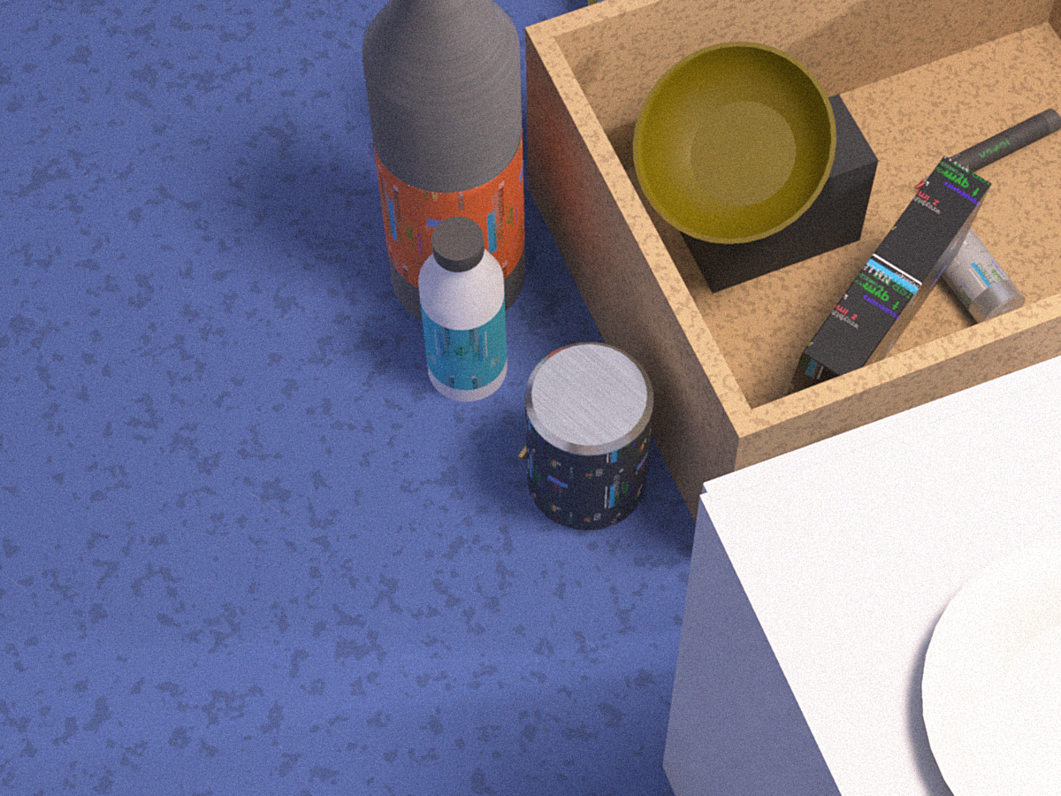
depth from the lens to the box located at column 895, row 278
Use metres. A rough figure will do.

1.2m

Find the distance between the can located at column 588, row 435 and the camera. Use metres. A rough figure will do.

1.2m

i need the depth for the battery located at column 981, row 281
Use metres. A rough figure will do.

1.3m

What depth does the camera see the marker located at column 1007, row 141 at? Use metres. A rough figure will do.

1.4m

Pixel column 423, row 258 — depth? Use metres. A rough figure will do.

1.3m

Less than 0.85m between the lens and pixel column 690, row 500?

No

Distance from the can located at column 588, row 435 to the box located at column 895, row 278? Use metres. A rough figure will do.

0.2m

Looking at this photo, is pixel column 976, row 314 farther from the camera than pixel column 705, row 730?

Yes

